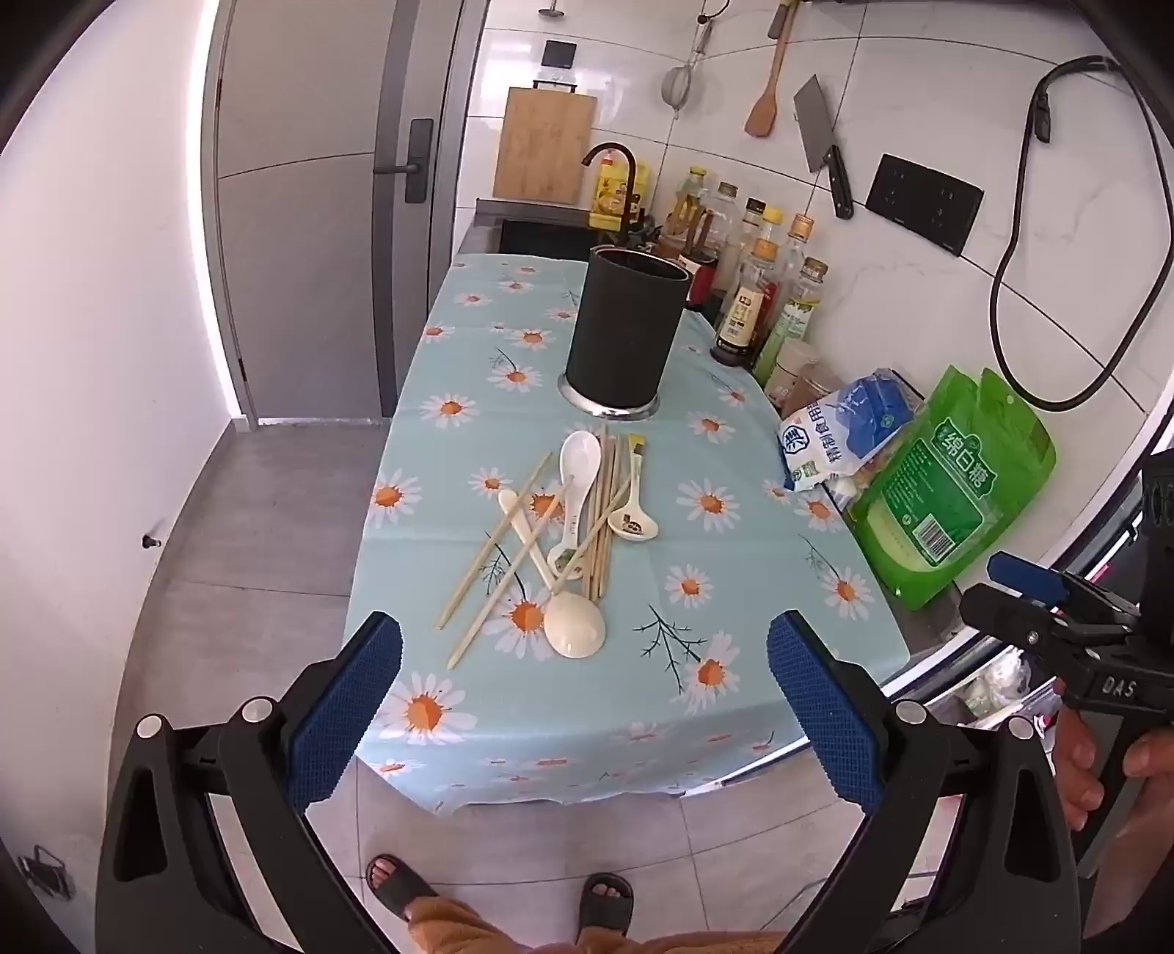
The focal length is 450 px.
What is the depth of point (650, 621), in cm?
32.2
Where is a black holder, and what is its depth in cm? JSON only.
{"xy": [633, 293], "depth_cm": 39.8}
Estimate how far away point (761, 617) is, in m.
0.341
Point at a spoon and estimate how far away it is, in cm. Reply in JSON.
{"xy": [580, 455], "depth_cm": 40.6}
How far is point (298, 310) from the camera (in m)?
1.275
